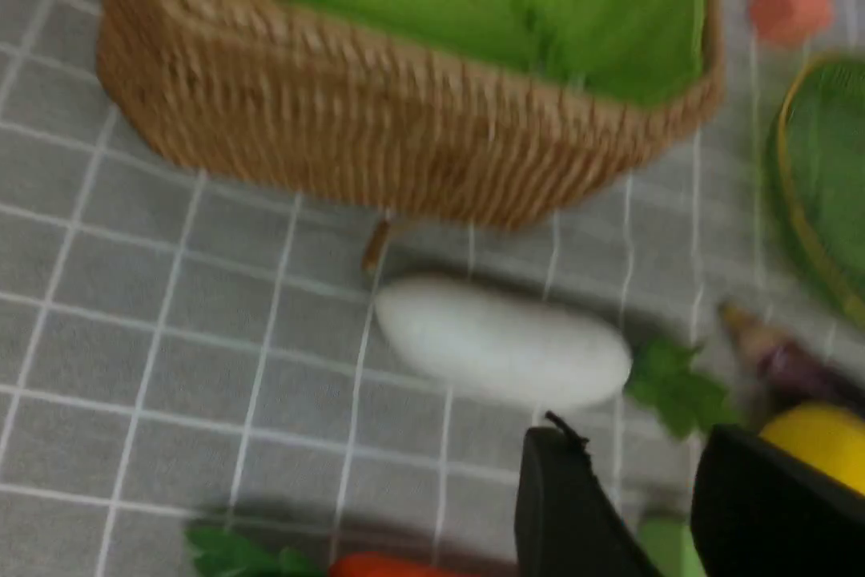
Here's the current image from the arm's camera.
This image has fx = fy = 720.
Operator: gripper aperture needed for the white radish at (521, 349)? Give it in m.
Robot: 0.053
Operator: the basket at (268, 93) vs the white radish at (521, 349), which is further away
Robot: white radish
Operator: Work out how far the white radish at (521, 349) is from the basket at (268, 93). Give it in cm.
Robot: 16.8
